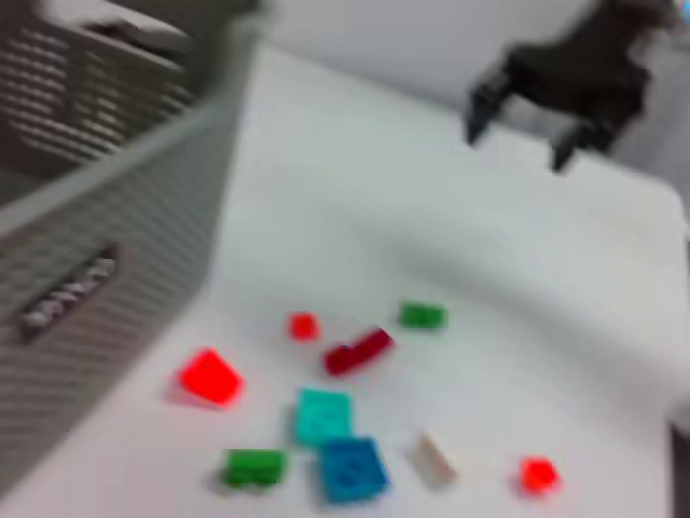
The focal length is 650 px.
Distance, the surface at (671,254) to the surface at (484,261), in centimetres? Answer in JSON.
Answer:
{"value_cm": 22.0}
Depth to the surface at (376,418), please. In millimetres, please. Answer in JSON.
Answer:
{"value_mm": 398}
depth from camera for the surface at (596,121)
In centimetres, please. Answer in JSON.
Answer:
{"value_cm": 41.0}
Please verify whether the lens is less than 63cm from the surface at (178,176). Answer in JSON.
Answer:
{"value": true}
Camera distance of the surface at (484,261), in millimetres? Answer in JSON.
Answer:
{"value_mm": 569}
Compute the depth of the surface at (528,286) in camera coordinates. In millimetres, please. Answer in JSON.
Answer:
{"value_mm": 552}
